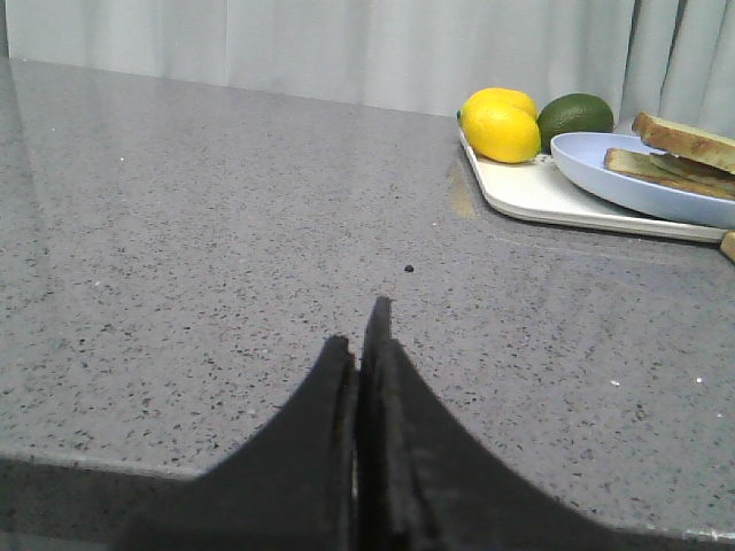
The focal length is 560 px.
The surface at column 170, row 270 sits 12 in from the camera.
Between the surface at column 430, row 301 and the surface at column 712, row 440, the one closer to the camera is the surface at column 712, row 440.
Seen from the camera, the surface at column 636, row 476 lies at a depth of 8 in.
